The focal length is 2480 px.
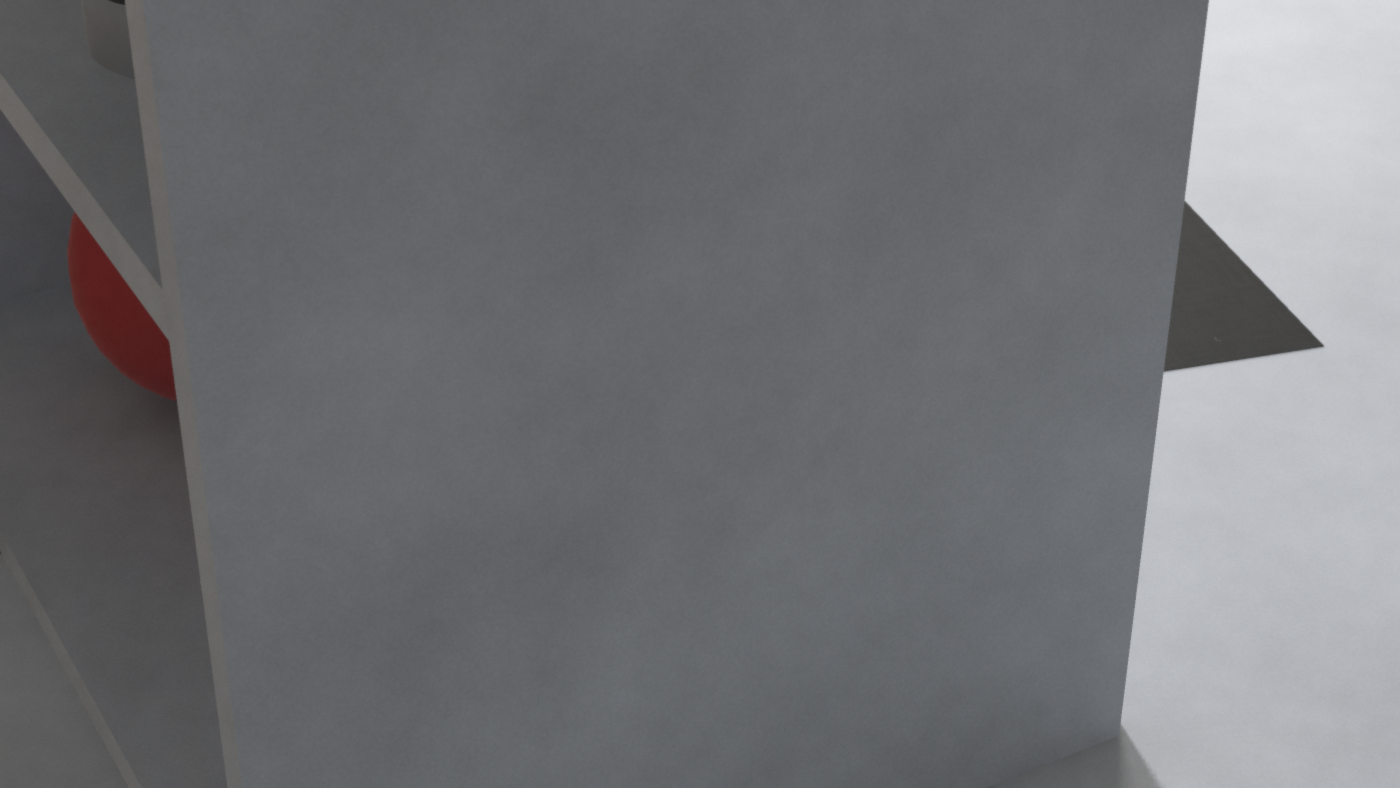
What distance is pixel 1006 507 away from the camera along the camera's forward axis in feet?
1.670

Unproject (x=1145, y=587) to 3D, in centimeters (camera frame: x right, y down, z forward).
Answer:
(11.0, 4.8, 61.4)

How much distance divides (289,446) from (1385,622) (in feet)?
1.002

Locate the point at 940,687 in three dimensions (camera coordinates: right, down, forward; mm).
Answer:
(51, 62, 526)

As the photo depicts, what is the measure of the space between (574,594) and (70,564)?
193 millimetres

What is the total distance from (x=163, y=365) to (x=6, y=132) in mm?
103

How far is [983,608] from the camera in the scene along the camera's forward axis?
1.708ft

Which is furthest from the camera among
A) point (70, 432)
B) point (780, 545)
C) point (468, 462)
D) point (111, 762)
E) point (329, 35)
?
point (70, 432)

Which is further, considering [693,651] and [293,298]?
[693,651]

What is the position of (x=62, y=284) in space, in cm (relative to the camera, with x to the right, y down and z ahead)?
(-18.5, -3.2, 71.7)

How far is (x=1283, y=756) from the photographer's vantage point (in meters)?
0.560

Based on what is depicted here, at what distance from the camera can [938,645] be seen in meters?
0.519

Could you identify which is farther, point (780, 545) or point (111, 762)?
point (111, 762)

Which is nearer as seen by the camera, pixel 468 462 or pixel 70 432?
pixel 468 462

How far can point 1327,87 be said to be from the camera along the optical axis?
33.72 inches

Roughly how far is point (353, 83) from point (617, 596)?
0.408 ft

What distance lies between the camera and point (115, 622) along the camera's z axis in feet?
1.916

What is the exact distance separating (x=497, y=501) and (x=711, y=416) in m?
0.044

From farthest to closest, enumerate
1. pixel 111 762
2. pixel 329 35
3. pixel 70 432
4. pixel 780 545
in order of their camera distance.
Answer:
pixel 70 432, pixel 111 762, pixel 780 545, pixel 329 35

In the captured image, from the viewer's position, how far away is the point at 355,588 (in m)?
0.434

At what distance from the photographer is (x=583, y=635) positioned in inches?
18.38

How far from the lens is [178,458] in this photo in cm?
64.2
